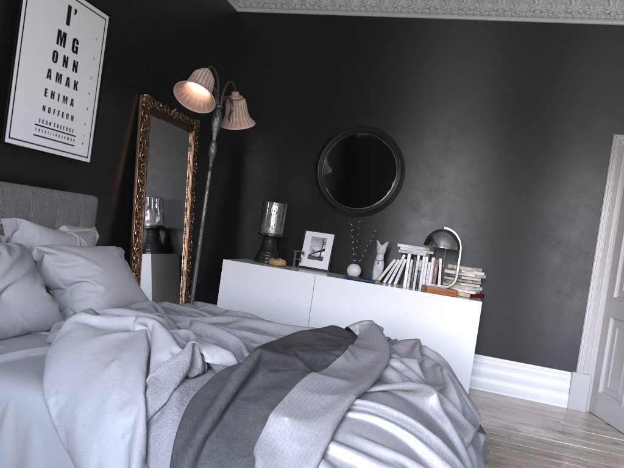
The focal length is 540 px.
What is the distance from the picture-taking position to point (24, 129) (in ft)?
10.8

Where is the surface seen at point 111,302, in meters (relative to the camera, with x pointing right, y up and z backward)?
(-1.14, -0.33, -3.08)

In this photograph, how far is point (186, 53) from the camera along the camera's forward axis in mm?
5013

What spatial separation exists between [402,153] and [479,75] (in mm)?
1030

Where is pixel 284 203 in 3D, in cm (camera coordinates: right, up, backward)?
(-29, 44, -572)

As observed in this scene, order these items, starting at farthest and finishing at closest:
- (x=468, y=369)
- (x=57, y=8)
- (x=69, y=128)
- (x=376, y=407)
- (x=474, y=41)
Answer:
(x=474, y=41) → (x=468, y=369) → (x=69, y=128) → (x=57, y=8) → (x=376, y=407)

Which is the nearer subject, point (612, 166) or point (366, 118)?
point (612, 166)

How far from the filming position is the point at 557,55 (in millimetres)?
5044

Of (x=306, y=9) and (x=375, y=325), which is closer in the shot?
(x=375, y=325)

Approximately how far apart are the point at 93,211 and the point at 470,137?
3488 millimetres

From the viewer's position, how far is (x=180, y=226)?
16.8 ft

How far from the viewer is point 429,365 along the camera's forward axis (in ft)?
9.56

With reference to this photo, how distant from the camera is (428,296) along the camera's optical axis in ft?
15.4

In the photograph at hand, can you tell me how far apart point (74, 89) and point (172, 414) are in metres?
2.71

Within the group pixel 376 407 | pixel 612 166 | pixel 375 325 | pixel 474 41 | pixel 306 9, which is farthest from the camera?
pixel 306 9

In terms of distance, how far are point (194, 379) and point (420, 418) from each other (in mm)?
880

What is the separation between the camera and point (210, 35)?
5.40 metres

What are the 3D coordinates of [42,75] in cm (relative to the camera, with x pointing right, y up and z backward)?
(-167, 105, -335)

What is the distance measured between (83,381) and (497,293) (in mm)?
4144

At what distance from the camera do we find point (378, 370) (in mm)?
2366

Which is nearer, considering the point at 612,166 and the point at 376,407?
the point at 376,407

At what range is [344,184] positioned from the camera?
552cm

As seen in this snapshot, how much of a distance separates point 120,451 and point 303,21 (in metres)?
5.03
